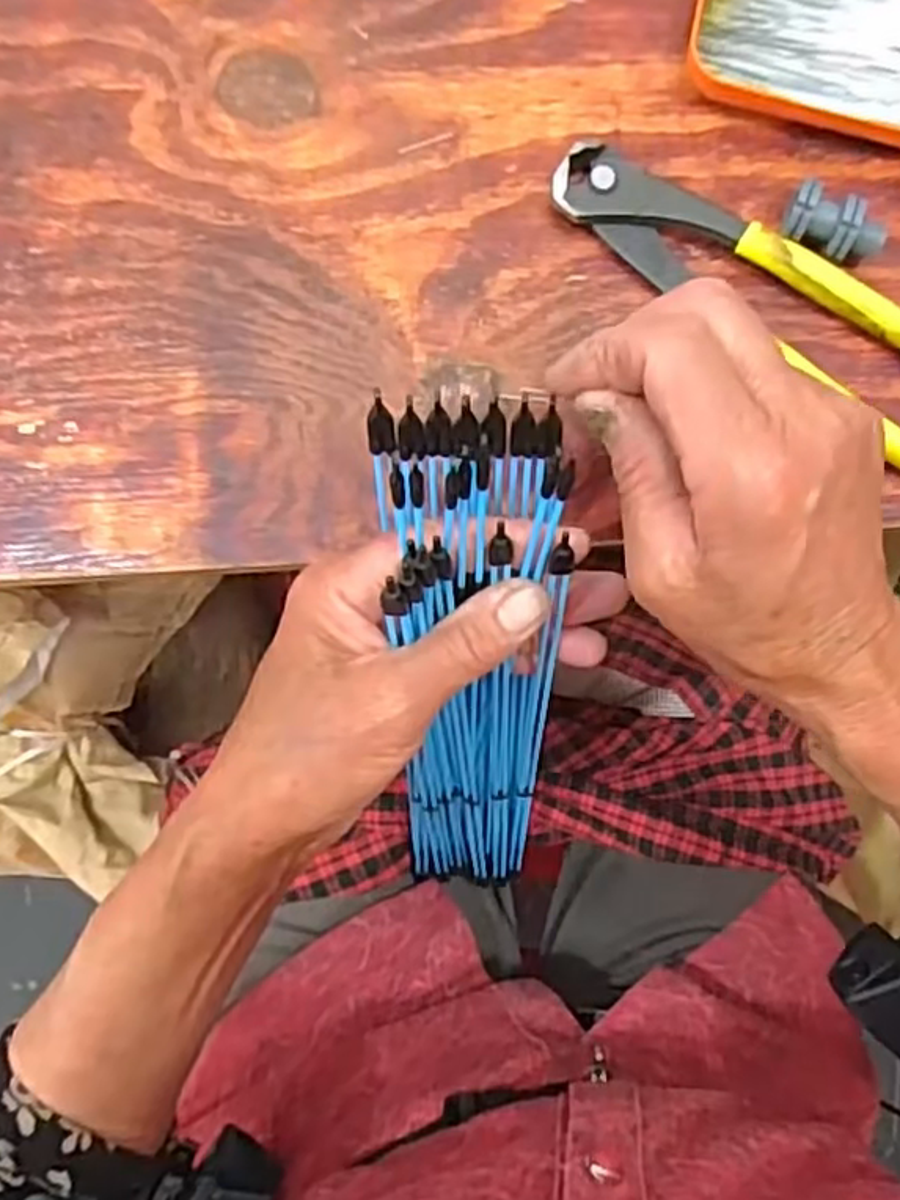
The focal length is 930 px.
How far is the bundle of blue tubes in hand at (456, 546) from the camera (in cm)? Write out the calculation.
Opposite edges: (465, 392), (481, 881)
Actual size ≈ 21.3 cm
Apparent size = √((481 − 465)² + (881 − 392)²) = 489 px
Depth = focal length × actual size ÷ apparent size = 930 × 21.3 ÷ 489 = 40.5 cm
